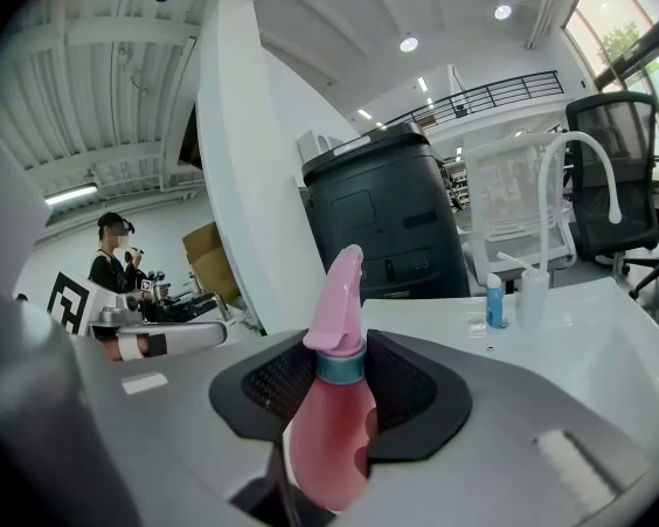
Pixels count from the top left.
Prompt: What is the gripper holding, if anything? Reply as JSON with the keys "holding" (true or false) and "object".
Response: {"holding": true, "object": "pink spray bottle"}

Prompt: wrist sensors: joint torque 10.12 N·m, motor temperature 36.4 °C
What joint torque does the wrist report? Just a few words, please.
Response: 10.12 N·m

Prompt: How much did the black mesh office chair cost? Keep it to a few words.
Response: Can't tell from the photo.

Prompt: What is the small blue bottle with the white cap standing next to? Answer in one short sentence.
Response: It is next to the base of the white curved-neck object.

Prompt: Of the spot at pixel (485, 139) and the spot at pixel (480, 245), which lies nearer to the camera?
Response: spot at pixel (480, 245)

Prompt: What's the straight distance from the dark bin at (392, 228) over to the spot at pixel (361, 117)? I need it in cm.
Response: 612.7

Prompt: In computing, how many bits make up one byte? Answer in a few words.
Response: Eight bits

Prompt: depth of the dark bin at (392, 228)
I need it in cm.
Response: 58.2

